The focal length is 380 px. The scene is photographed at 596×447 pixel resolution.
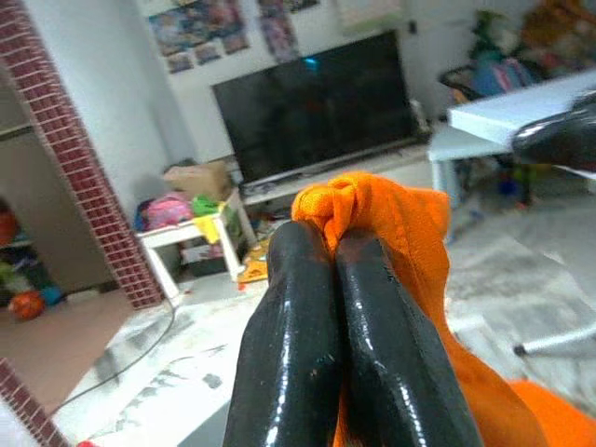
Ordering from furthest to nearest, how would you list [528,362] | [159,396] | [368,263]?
1. [159,396]
2. [528,362]
3. [368,263]

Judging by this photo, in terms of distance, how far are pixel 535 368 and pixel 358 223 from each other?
1.165m

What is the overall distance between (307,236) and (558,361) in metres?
1.202

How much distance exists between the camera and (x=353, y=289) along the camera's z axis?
0.228ft

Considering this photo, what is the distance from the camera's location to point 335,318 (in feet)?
0.215

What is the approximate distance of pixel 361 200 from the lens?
0.096 meters

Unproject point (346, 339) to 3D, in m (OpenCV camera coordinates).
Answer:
(0.008, 0.020, 0.064)

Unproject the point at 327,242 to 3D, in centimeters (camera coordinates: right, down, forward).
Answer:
(0.6, 0.5, 9.2)

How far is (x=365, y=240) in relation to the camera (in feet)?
0.288

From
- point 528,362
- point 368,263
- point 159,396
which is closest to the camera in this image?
point 368,263

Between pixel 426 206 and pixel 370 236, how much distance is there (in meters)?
0.027

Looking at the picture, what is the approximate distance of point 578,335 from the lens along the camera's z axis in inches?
38.81

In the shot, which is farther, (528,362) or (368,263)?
(528,362)

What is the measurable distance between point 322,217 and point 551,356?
120.5 centimetres

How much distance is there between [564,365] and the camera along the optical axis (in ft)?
3.237

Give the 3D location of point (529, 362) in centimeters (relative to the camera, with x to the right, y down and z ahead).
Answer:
(62.7, 38.3, 102.5)

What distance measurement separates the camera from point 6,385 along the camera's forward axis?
3.370ft

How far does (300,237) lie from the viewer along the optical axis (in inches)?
3.30

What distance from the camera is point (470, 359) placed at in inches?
4.59
